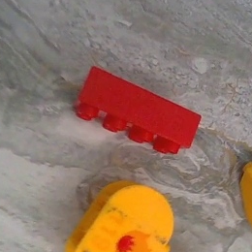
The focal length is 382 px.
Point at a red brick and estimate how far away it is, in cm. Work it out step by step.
Position in the image: (137, 110)
Opposite edges: (82, 89), (193, 139)
Apparent size = sqrt((193 - 82)^2 + (139 - 89)^2) = 122 px
Real size ≈ 6.3 cm
Distance = focal length * real size / apparent size = 382 * 6.3 / 122 = 19.7 cm
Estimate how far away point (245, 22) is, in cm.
24.9
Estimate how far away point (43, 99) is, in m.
0.214
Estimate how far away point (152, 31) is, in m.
0.232
